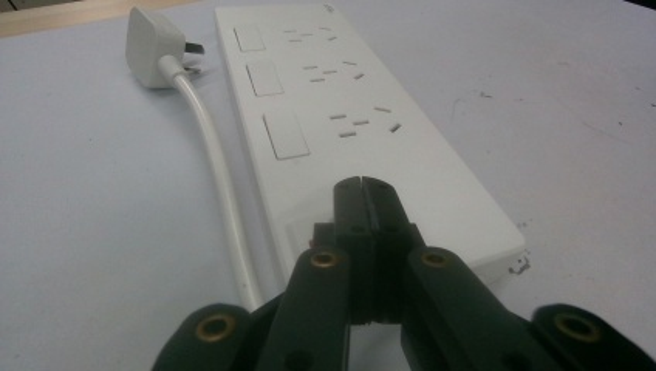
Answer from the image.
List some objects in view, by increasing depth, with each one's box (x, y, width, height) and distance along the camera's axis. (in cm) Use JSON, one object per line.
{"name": "white power strip", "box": [217, 5, 307, 276], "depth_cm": 15.9}
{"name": "white power plug", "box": [125, 8, 79, 80], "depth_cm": 17.8}

